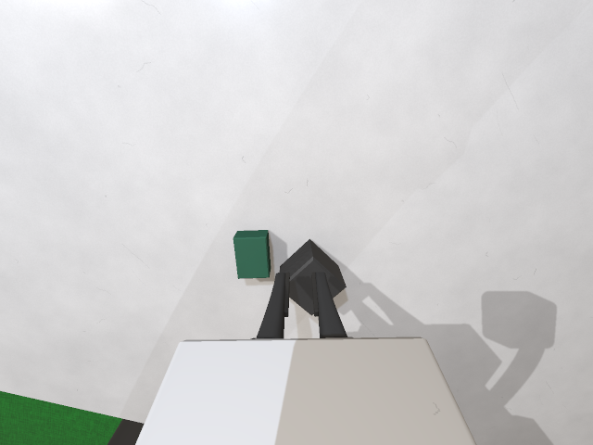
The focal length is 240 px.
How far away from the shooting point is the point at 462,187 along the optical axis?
0.553 feet

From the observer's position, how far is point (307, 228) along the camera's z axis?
0.18 metres

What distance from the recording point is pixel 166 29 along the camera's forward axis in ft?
0.45

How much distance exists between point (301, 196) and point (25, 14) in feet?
0.60

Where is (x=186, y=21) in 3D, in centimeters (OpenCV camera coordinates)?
(-6.1, -11.2, 13.5)

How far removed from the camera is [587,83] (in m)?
0.15

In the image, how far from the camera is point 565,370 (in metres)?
0.23

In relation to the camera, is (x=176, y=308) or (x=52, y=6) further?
(x=176, y=308)

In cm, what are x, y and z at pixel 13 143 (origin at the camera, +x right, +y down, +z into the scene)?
(-18.0, -5.0, 15.4)

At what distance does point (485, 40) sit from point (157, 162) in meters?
0.21

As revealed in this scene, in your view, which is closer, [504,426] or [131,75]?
[131,75]

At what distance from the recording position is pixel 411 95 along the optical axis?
0.15 meters

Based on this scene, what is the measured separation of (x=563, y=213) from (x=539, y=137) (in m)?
0.06

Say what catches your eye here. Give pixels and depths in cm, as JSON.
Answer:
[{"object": "block", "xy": [302, 271], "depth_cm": 15.1}]

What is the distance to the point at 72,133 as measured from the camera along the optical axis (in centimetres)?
15.3

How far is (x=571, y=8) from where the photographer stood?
0.448 ft

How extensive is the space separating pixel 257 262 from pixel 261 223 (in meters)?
0.03

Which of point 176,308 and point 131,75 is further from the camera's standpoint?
point 176,308
